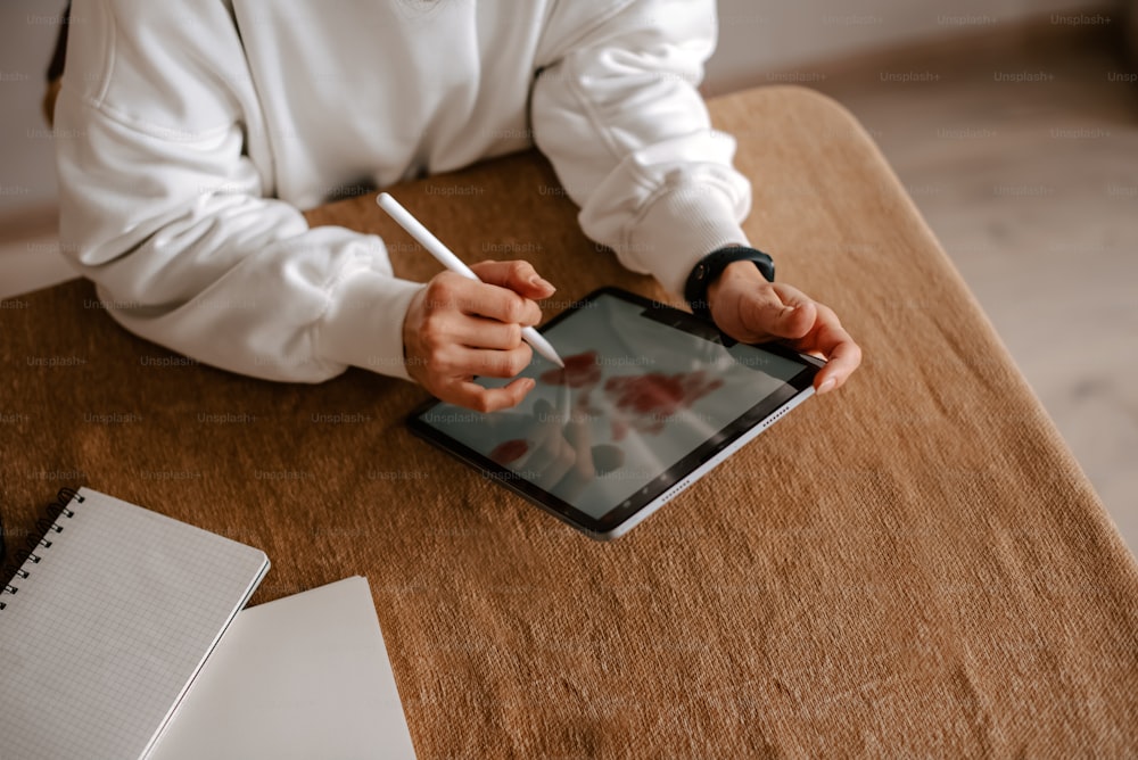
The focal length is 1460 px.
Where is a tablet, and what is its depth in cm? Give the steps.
Pixel: (624, 411)
Opposite edges: (419, 435), (818, 360)
Size in the image = √((818 - 419)² + (435 - 360)²) = 406 px
True size ≈ 27.9 cm
Depth = focal length · true size / size in the image = 1460 · 27.9 / 406 = 100.3 cm
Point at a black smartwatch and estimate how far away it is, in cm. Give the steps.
Pixel: (716, 270)
Opposite edges: (684, 296), (760, 250)
Size in the image = √((760 - 684)² + (296 - 250)²) = 89 px
True size ≈ 6.6 cm
Depth = focal length · true size / size in the image = 1460 · 6.6 / 89 = 108.3 cm
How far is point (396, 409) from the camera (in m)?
1.065
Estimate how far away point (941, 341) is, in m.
1.070
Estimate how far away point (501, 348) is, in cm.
102.1
